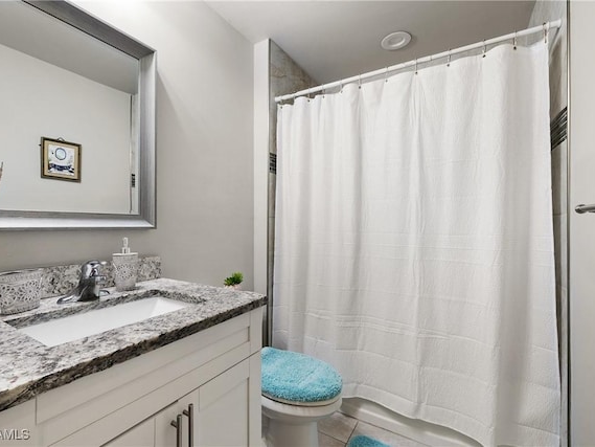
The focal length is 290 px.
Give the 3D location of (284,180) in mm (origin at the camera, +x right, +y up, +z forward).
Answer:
(-79, 267, 1790)

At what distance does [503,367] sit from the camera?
1.24 meters

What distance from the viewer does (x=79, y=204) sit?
1007mm

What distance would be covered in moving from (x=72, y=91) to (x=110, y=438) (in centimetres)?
109

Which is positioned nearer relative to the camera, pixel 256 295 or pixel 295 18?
pixel 256 295

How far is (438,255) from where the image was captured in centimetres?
138

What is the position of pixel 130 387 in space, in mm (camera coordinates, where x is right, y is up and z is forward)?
(-337, -331, 573)

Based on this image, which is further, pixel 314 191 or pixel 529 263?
pixel 314 191

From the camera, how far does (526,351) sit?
1214 millimetres

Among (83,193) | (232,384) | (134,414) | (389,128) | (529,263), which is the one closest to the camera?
(134,414)

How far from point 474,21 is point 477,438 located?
213cm

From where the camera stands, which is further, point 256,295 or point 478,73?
point 478,73

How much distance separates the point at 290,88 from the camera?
202 cm

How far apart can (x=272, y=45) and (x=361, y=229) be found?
4.26ft

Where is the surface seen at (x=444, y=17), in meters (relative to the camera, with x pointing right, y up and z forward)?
(0.82, 1.15, 1.62)

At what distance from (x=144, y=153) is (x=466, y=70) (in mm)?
1463

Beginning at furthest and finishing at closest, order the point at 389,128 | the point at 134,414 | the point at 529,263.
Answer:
the point at 389,128
the point at 529,263
the point at 134,414

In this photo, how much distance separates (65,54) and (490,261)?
5.97ft

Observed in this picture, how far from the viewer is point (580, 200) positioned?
37.8 inches

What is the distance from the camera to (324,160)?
5.55 feet

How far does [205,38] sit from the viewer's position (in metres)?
1.51

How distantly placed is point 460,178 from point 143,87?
145 centimetres

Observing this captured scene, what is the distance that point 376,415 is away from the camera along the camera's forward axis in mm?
1572
